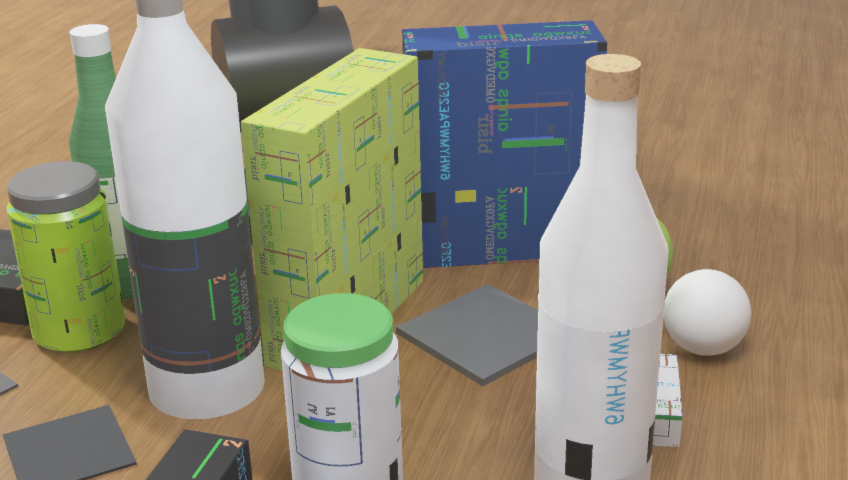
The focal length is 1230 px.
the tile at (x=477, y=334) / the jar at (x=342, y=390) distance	0.266 m.
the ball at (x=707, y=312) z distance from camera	0.926 m.
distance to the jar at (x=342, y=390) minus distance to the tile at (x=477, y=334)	-0.249 m.
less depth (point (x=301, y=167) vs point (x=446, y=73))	Point (x=301, y=167).
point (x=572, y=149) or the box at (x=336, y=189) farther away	Point (x=572, y=149).
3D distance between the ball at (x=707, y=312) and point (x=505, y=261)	0.229 m.
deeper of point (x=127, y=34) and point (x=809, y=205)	Point (x=127, y=34).
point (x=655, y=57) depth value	1.579 m.
